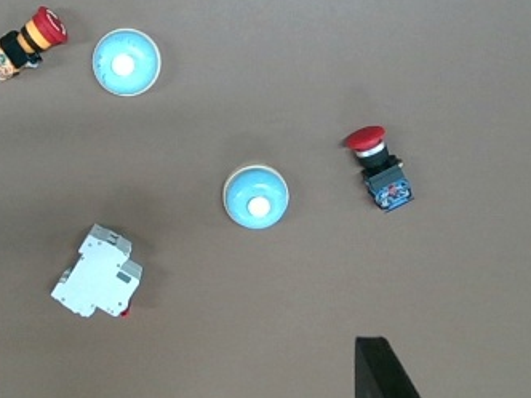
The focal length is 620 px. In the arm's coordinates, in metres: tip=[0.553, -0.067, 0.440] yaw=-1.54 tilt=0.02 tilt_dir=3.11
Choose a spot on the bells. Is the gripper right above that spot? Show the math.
Bells: pixel (127, 63)
Spot straight below the gripper: (198, 125)
Gap right in the image ~ -0.062 m
Gap up in the image ~ 0.063 m
Image right, in the arm's axes = (cos(yaw), sin(yaw)) = (cos(-1.54), sin(-1.54)) = (0.031, -1.000)
Image up, in the arm's axes = (-sin(yaw), cos(yaw)) = (1.000, 0.031)
Move = gap right * image right + gap up * image up = -0.062 * (0.031, -1.000) + 0.063 * (1.000, 0.031) = (0.061, 0.064) m
Target = tip + move = (0.553, -0.067) + (0.061, 0.064) = (0.614, -0.003) m
Distance to move = sqrt(0.061**2 + 0.064**2) = 0.088 m
Lined up (within 0.02 m)? 0.088 >= 0.02, so no
